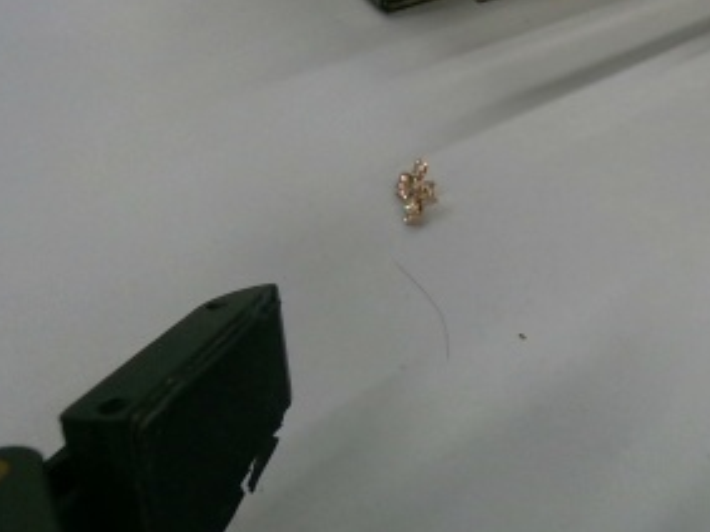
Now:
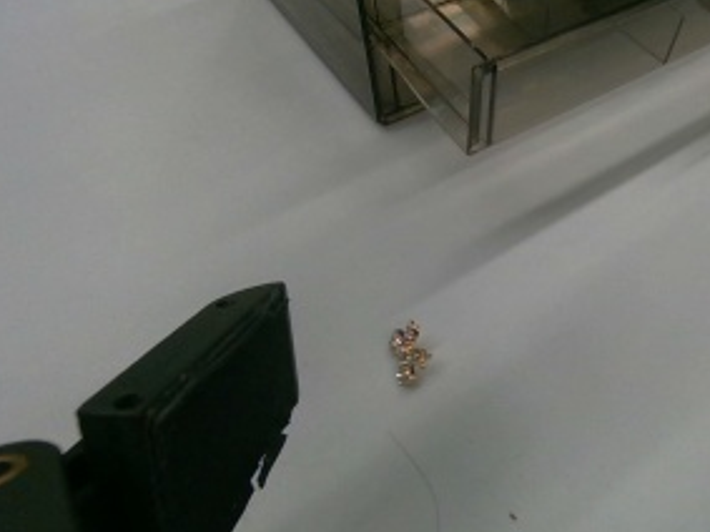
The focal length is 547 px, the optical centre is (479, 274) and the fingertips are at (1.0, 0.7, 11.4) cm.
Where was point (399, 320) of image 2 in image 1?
[404, 165]
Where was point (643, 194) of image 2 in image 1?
[642, 80]
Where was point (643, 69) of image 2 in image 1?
out of view
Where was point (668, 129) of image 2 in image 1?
[664, 30]
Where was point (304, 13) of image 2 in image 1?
out of view
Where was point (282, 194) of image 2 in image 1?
[283, 65]
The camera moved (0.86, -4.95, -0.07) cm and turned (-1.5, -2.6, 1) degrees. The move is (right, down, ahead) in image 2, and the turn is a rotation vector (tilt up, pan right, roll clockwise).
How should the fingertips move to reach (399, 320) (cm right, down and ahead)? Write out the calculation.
In image 1: (404, 165)
Lens distortion: small
Without the rotation = (404, 165) rotated by (1.5, 2.6, -1) degrees = (427, 152)
Shift in y = 152 - 320 = -168 px
Pixels from centre = 152 - 274 = -122 px
Depth = (focal length * move down - pixels from centre * move ahead) / shift = (547 * (-4.95) - (-122) * (-0.07)) / (-168) = (-2707.65 - 8.54) / (-168) = -2716.19 / (-168) = 16.2 cm
Right of the camera = (x - centre x) * depth / focal length = (399 - 479) * 16.2 / 547 = -2.4 cm
Down from the camera = (y - centre y) * depth / focal length = (320 - 274) * 16.2 / 547 = 1.4 cm
Offset = (right, down, depth) - fingertips = (-2.4, 1.4, 16.2) - (1.0, 0.7, 11.4) = (-3.4, 0.7, 4.8) cm
Between the fingers? no
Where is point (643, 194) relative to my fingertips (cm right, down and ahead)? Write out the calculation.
In image 1: (642, 80)
Lens distortion: small
Without the rotation = (642, 80) rotated by (1.5, 2.6, -1) degrees = (668, 58)
Shift in y = 58 - 194 = -136 px
Pixels from centre = 58 - 274 = -216 px
Depth = (focal length * move down - pixels from centre * move ahead) / shift = (547 * (-4.95) - (-216) * (-0.07)) / (-136) = (-2707.65 - 15.12) / (-136) = -2722.77 / (-136) = 20.0 cm
Right of the camera = (x - centre x) * depth / focal length = (643 - 479) * 20.0 / 547 = 6.0 cm
Down from the camera = (y - centre y) * depth / focal length = (194 - 274) * 20.0 / 547 = -2.9 cm
Offset = (right, down, depth) - fingertips = (6.0, -2.9, 20.0) - (1.0, 0.7, 11.4) = (5.0, -3.6, 8.6) cm
Between the fingers? no
